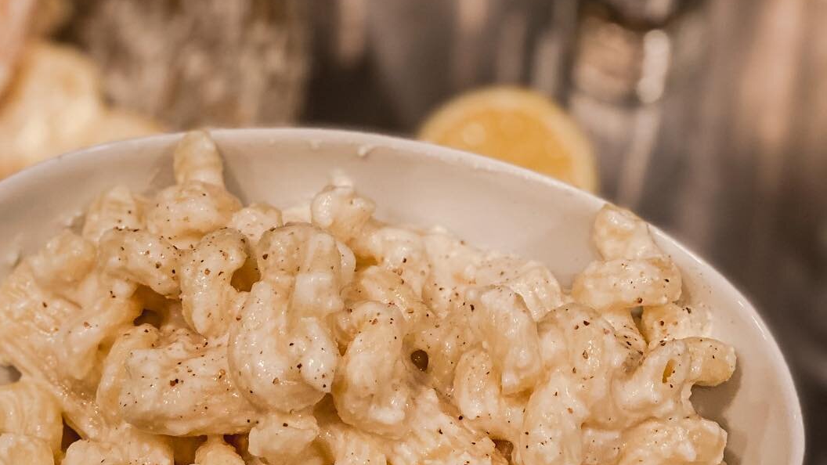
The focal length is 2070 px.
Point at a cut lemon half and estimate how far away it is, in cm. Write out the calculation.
Location: (516, 133)
Endpoints: (435, 110), (594, 156)
Span in the image = sqrt((594 - 435)^2 + (156 - 110)^2) = 166 px
True span ≈ 5.2 cm
Distance from the camera = focal length * true span / span in the image = 2070 * 5.2 / 166 = 64.8 cm
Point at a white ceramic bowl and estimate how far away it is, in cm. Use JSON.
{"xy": [289, 179], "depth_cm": 50.5}
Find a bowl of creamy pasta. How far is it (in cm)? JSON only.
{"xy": [338, 398], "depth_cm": 46.3}
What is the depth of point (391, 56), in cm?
72.7
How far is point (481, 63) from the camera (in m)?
0.726
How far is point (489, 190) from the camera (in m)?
0.494
